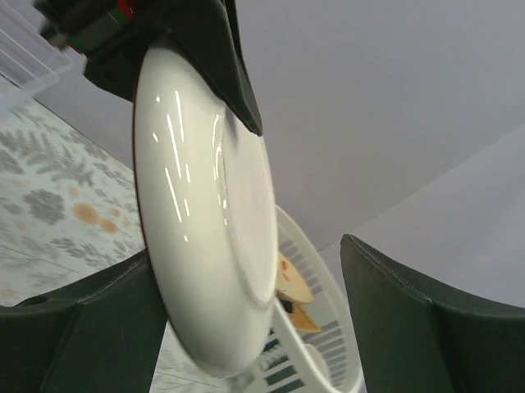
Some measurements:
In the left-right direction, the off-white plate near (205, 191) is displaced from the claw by 2.2 centimetres to the left.
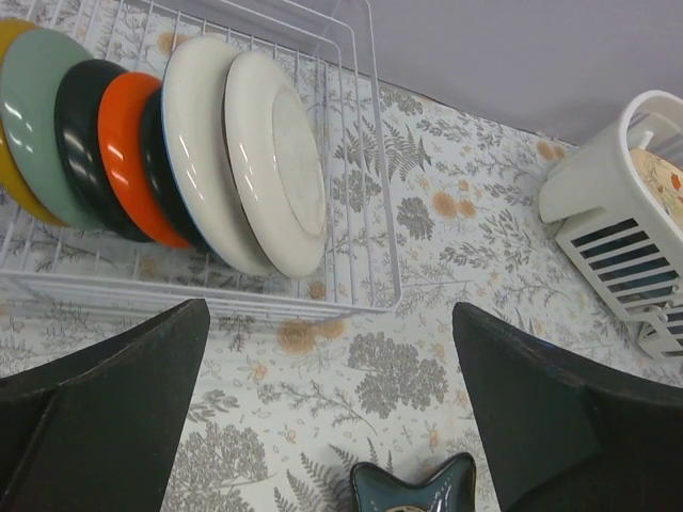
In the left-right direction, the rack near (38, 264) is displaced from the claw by 24.6 centimetres to the left.
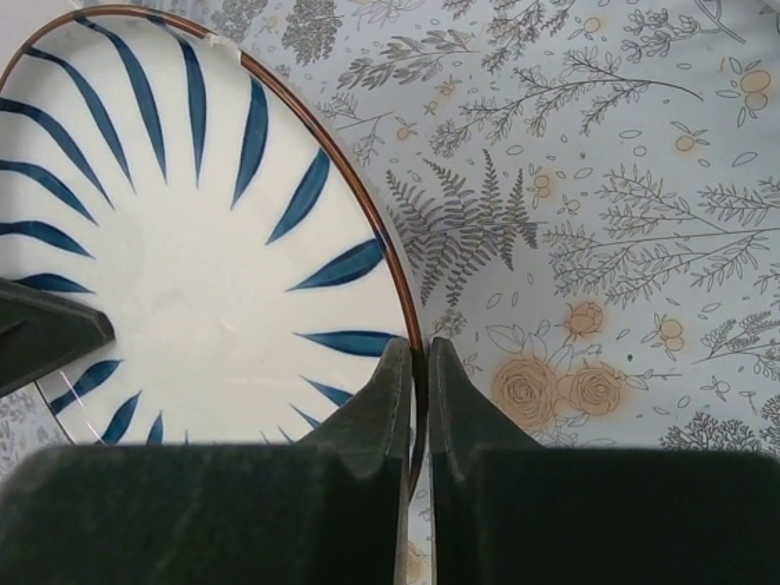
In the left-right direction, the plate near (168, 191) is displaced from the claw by 8.6 centimetres to the left.
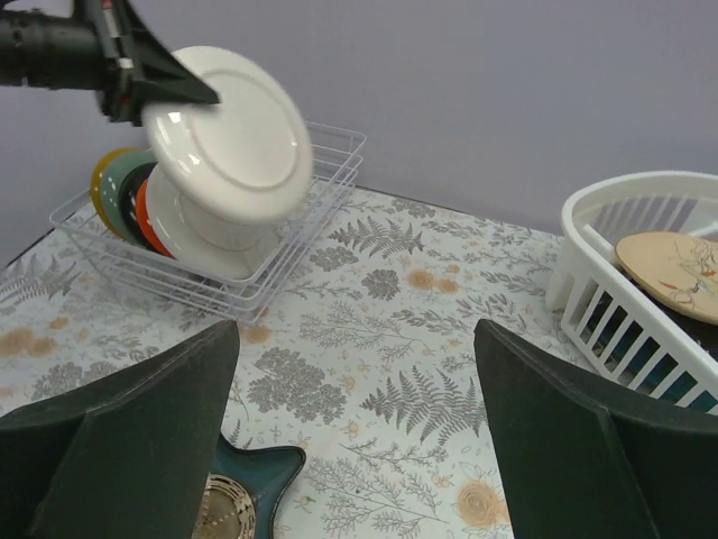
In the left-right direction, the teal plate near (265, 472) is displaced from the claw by 9.5 centimetres to the left.
